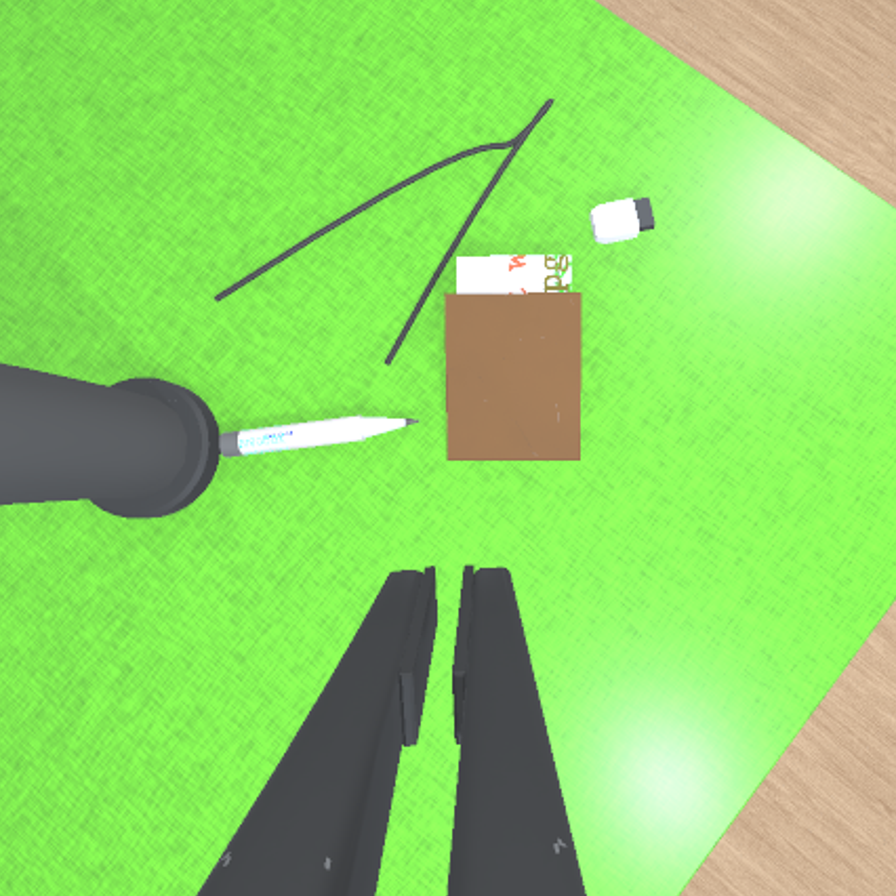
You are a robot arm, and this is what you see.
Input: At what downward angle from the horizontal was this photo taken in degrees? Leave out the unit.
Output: 81
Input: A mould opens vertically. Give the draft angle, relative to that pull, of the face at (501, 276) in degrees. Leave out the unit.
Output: 90
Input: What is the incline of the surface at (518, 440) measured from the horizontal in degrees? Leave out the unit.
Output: 14
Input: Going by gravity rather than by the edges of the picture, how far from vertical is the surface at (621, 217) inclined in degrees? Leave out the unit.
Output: 88
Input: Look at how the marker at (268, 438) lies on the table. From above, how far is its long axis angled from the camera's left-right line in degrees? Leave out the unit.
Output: 6
